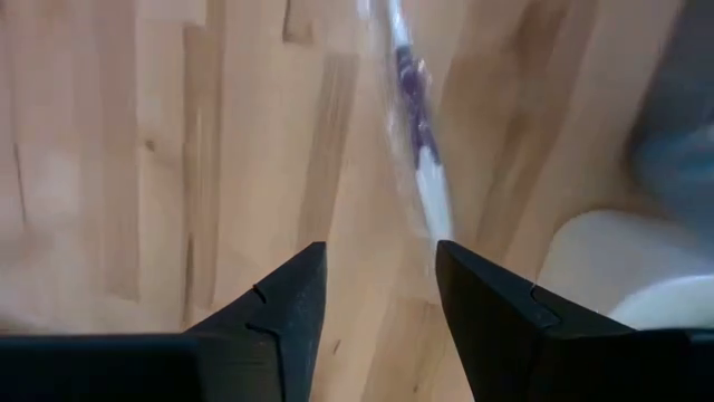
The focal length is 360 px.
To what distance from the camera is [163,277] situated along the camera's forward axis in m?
0.254

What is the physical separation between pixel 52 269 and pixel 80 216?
60 millimetres

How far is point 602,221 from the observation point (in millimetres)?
169

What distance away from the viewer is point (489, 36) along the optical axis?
170 mm

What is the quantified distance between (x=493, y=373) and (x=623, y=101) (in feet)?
0.514

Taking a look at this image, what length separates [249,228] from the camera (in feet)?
0.747

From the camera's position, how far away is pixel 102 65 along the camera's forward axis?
21.3 cm

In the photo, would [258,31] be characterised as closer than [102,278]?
Yes

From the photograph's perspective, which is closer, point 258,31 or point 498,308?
point 498,308

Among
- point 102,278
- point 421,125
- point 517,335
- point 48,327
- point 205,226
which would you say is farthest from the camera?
point 48,327

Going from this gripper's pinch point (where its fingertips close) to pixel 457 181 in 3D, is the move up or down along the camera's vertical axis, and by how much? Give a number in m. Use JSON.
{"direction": "up", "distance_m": 0.027}

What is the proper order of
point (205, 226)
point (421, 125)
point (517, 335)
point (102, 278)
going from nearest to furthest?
point (517, 335) → point (421, 125) → point (205, 226) → point (102, 278)

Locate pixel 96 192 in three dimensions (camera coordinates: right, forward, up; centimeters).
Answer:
(-17.5, 24.3, 0.3)

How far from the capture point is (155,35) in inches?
7.89

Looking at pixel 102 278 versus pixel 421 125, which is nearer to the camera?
pixel 421 125

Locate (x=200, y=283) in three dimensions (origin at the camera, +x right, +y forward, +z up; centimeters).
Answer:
(-10.7, 24.9, -5.9)

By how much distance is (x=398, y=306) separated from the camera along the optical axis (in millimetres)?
224

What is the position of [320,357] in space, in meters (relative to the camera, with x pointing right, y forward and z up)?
(-0.023, 0.248, -0.110)

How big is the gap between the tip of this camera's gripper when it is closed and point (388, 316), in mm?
132

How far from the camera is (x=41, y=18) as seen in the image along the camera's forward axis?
0.690ft

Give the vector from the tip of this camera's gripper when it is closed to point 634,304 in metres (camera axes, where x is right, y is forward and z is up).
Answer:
(0.085, 0.013, -0.018)

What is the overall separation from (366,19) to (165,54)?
0.115m

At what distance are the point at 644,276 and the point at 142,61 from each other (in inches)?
10.16

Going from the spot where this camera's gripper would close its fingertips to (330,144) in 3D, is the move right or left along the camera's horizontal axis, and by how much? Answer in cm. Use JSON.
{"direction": "left", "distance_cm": 2.4}

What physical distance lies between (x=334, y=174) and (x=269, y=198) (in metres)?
0.044

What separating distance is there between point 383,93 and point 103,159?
18.6 centimetres

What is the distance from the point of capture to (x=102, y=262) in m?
0.261
